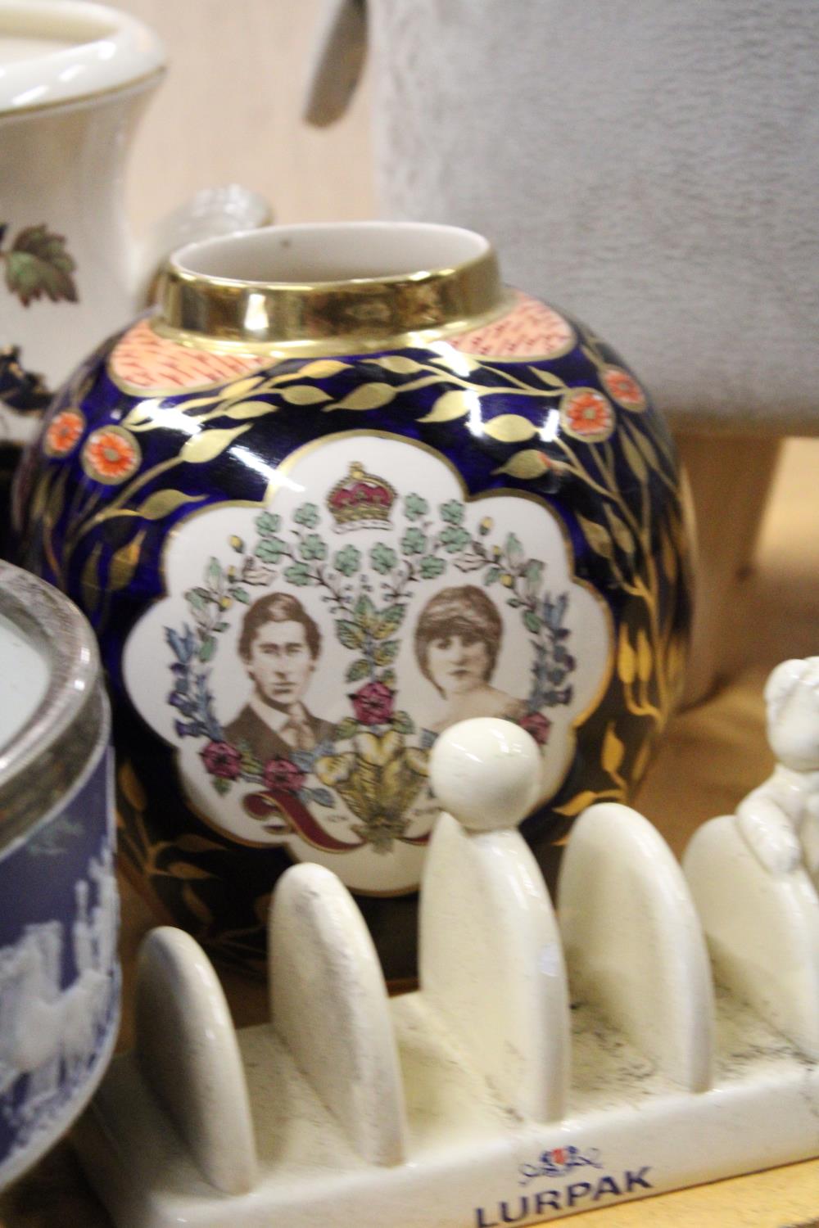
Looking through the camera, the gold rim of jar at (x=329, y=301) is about 508 millimetres away.
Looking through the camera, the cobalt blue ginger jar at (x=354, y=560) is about 489 millimetres away.
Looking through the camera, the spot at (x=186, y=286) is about 525 millimetres away.
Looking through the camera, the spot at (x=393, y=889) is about 519 millimetres away.
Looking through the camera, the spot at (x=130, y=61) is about 608 millimetres away.
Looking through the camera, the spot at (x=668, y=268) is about 621 millimetres away.
